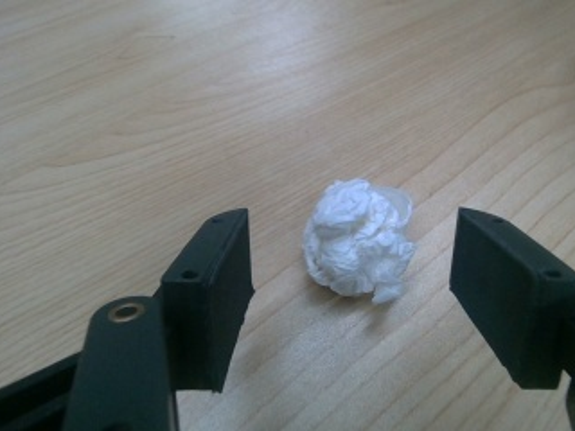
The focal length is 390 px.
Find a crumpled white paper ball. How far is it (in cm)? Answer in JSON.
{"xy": [358, 237], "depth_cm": 12.1}
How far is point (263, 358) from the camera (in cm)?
12.5
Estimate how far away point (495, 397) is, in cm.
11.8
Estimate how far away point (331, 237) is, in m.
0.123
